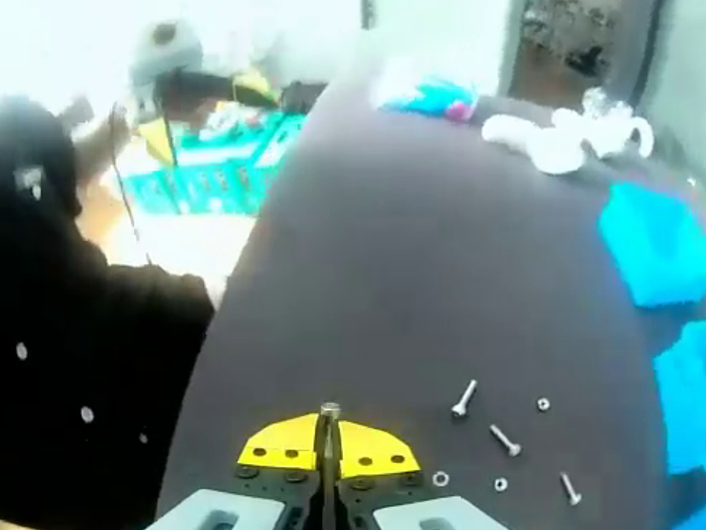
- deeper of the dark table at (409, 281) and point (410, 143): Point (410, 143)
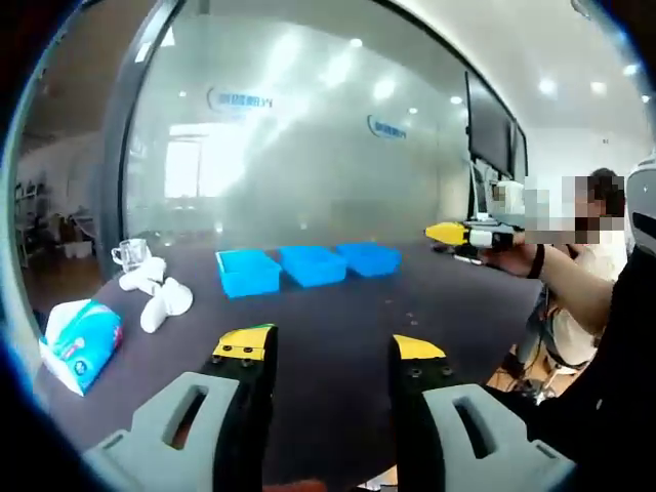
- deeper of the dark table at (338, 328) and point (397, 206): Point (397, 206)
